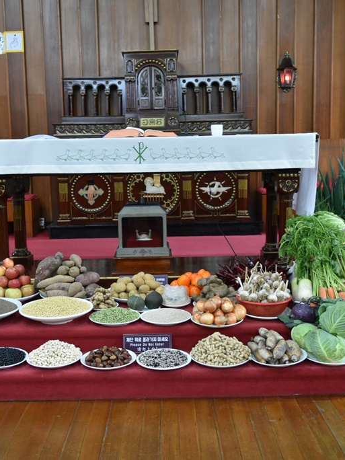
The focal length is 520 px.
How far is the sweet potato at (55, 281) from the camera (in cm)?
310.2
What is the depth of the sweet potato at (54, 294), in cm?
316.5
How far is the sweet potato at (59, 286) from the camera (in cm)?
307.5
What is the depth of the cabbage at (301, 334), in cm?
242.0
